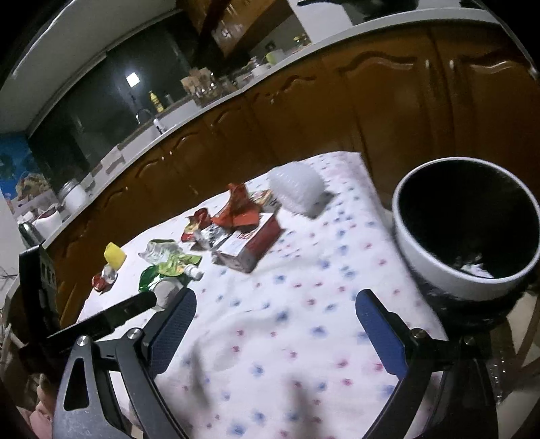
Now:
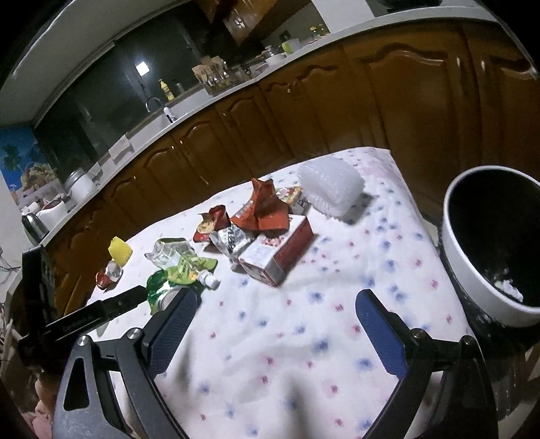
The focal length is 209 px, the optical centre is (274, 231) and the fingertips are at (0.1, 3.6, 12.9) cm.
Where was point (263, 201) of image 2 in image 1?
[237, 202]
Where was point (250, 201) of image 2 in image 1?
[228, 203]
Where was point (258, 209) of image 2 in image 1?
[233, 209]
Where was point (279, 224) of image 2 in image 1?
[250, 220]
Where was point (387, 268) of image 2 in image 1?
[341, 252]
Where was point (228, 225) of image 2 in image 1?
[209, 224]
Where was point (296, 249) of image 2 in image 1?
[265, 241]
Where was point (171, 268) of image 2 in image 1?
[161, 264]
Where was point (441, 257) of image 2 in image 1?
[394, 240]
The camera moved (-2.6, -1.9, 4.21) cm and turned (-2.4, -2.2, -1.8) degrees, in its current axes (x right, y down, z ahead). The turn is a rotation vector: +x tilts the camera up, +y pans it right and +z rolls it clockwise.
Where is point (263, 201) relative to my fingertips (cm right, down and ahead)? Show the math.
Match in image 1: (237, 202)
Lens distortion: small
With the camera's turn undone = (237, 202) rotated by (2.4, 2.2, 1.8) degrees = (246, 192)
Parallax in x = 246 - 263 = -17 px
Pixels from centre = 246 - 274 = -28 px
Depth = (focal length * move right - pixels from centre * move ahead) / parallax = (209 * (-2.6) - (-28) * 4.21) / (-17) = (-543.4 - (-117.88)) / (-17) = -425.52 / (-17) = 25.0 cm
Right of the camera = (x - centre x) * depth / focal length = (263 - 274) * 25.0 / 209 = -1.3 cm
Down from the camera = (y - centre y) * depth / focal length = (201 - 231) * 25.0 / 209 = -3.6 cm
From the fingertips = (right, down, depth) - fingertips = (-1.3, -3.6, 25.0) - (0.1, 3.6, 12.9) = (-1.4, -7.2, 12.1) cm
If I closed now, would that point be between the fingertips? no
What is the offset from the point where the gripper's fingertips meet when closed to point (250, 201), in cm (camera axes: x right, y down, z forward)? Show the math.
Match in image 1: (228, 203)
Lens distortion: too large to triangulate
Depth by eye: about 26.4 cm
Right of the camera = (x - centre x) * depth / focal length = (250 - 274) * 26.4 / 209 = -3.0 cm
Down from the camera = (y - centre y) * depth / focal length = (201 - 231) * 26.4 / 209 = -3.8 cm
From the fingertips = (right, down, depth) - fingertips = (-3.0, -3.8, 26.4) - (0.1, 3.6, 12.9) = (-3.1, -7.4, 13.5) cm
If I closed now, would that point be between the fingertips? no
